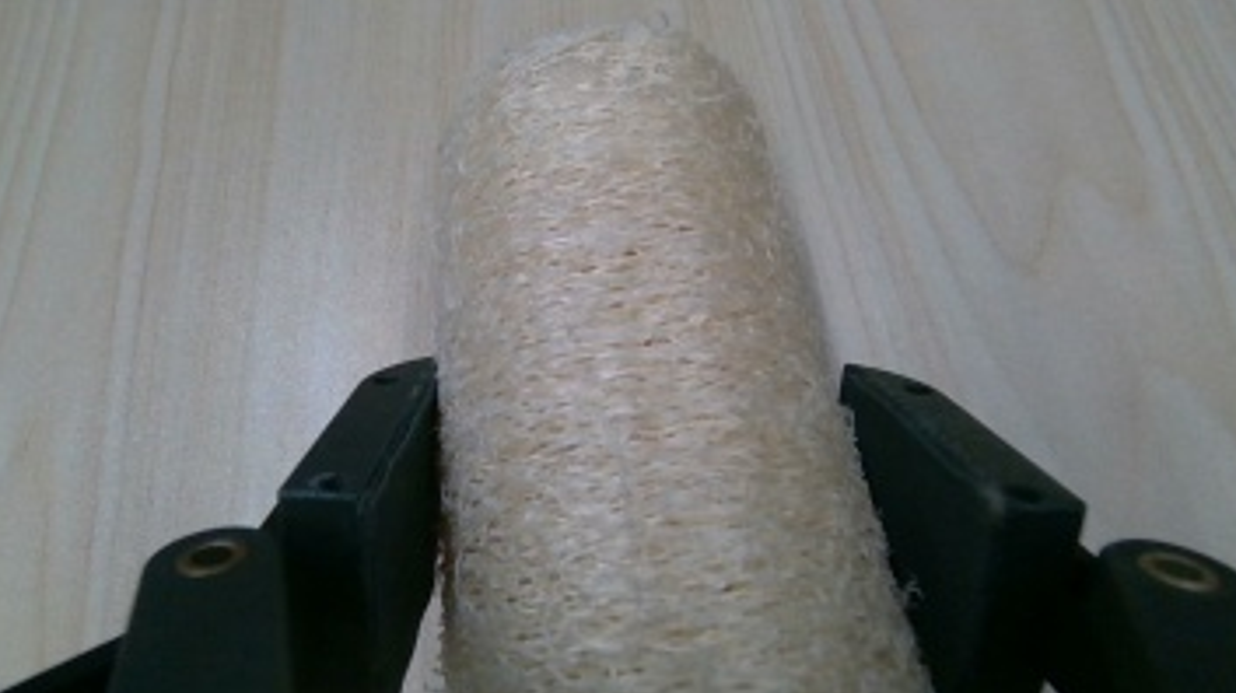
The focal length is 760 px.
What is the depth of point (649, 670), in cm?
6.3
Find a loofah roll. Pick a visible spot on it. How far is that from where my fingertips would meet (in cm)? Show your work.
Where the fingertips would meet: at (625, 418), depth: about 11.2 cm
Loofah roll: at (677, 642), depth: about 6.4 cm
Forward = object depth - fingertip depth = 6.4 - 11.2 = -4.8 cm
Right of the fingertips: about 0.0 cm
Down from the fingertips: about 1.5 cm
Total distance = sqrt(forward^2 + right^2 + down^2) = sqrt((-4.8)^2 + 0.0^2 + 1.5^2) = 5.0 cm
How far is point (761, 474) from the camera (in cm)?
7.0
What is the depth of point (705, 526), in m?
0.067
